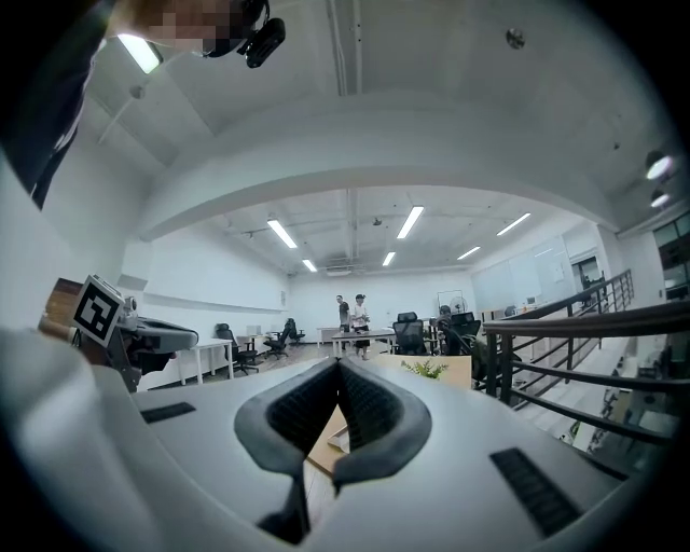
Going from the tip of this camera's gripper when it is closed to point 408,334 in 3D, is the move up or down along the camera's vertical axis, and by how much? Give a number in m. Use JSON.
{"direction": "down", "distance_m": 0.847}

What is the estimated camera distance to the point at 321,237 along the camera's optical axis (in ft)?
15.219

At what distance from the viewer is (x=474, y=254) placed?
17.827 feet

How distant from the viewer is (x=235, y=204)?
119.9 cm

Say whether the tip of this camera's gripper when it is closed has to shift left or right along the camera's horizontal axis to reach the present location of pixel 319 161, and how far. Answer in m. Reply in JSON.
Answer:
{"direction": "left", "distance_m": 0.161}

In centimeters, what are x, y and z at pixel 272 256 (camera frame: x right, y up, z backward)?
(-217.5, 70.8, -479.3)

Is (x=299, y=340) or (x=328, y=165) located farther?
(x=299, y=340)

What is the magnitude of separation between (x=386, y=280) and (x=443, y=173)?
5138mm

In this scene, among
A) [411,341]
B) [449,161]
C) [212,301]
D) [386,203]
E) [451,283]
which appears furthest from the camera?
[451,283]

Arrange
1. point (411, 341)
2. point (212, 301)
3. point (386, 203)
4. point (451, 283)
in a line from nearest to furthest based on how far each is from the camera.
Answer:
point (411, 341)
point (212, 301)
point (386, 203)
point (451, 283)

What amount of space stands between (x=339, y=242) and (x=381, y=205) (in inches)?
72.38

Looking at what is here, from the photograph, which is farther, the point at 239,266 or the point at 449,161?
the point at 239,266

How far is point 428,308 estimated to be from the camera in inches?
224.27

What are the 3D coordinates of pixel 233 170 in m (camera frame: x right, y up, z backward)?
(-0.961, 0.955, -1.122)

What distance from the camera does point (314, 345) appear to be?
584.6cm

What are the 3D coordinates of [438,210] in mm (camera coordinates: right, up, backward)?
(2496, 1775, -3699)

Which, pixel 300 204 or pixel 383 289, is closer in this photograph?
pixel 300 204

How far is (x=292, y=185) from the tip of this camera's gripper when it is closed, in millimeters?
1327

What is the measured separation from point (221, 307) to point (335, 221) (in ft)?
11.007

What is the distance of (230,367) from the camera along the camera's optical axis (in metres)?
2.508

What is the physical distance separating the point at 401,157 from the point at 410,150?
137mm

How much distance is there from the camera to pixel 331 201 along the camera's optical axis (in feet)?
10.257

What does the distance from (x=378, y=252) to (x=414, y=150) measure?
4.999 meters

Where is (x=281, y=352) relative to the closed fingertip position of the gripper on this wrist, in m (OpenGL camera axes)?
(-1.750, -2.078, -4.243)

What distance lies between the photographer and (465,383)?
0.635 metres

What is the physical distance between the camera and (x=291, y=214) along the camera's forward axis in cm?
337.0

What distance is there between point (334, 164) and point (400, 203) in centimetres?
294.3
